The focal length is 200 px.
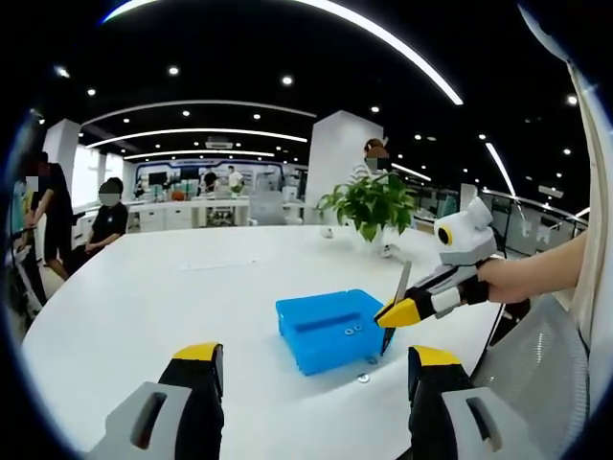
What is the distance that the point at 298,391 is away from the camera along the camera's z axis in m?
0.20

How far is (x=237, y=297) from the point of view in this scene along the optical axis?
39.6 cm

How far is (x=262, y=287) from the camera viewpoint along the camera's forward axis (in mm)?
454

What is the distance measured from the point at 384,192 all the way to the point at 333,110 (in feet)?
10.77

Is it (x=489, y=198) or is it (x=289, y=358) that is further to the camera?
(x=489, y=198)

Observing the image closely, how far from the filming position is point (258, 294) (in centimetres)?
42.0

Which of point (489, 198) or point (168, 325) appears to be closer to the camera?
point (168, 325)

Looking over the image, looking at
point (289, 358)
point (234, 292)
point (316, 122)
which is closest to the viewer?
point (289, 358)

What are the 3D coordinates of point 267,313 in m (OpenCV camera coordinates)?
(-0.095, 0.119, 0.357)

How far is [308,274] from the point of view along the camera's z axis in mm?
559

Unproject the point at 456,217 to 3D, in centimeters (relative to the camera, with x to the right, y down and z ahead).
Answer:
(17.1, -4.1, 20.7)

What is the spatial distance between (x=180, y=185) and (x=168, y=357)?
5.37 metres

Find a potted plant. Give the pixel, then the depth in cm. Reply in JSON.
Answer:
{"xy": [369, 205], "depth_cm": 67.7}

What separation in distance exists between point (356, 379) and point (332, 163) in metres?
3.19

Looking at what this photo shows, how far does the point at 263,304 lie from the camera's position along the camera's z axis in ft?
1.27

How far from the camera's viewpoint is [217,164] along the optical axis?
458.0 cm

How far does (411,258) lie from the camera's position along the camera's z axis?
31.91 inches

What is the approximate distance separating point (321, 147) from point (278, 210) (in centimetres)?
175.7
